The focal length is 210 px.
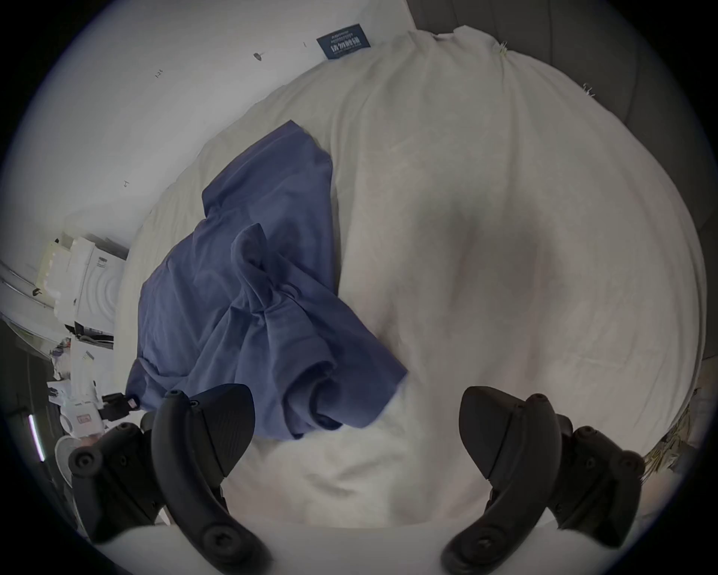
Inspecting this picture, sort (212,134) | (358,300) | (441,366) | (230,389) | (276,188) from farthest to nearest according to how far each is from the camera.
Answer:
(212,134)
(276,188)
(358,300)
(441,366)
(230,389)

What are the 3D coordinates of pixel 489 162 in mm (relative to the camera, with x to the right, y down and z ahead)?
(115, -110, 143)

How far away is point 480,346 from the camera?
0.119 metres

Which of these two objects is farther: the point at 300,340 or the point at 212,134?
the point at 212,134

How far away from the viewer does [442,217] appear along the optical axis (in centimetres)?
15.1

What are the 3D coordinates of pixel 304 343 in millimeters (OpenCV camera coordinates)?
(-43, 44, 161)

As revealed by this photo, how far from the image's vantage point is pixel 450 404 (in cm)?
11.7

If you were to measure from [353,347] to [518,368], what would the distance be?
0.375 feet

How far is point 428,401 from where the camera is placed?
4.84 inches

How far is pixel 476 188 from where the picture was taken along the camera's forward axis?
0.473 ft

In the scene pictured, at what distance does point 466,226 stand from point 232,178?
307 millimetres

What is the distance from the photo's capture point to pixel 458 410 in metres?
0.114

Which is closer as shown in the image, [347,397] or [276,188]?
[347,397]

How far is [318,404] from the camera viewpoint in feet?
0.454

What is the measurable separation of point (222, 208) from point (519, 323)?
371 mm

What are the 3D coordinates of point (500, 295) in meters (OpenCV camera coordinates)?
(0.094, 0.005, 0.121)

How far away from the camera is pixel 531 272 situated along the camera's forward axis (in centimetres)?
11.5

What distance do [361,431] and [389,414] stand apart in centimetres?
2.6

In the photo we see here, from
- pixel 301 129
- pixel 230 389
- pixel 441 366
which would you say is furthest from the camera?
pixel 301 129

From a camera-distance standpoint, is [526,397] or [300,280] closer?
[526,397]

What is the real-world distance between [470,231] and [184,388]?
41.0cm

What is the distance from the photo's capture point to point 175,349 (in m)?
0.236

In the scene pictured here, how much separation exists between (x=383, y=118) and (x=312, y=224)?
0.534ft
